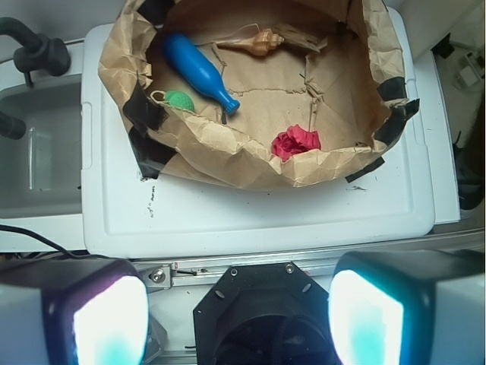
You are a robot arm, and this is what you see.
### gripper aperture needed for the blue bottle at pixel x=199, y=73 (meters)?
0.035 meters

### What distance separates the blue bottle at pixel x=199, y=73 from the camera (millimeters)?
274 millimeters

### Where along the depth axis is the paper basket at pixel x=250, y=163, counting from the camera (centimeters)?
18.4 centimeters

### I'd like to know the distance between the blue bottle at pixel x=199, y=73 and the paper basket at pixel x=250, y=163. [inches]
5.9 inches

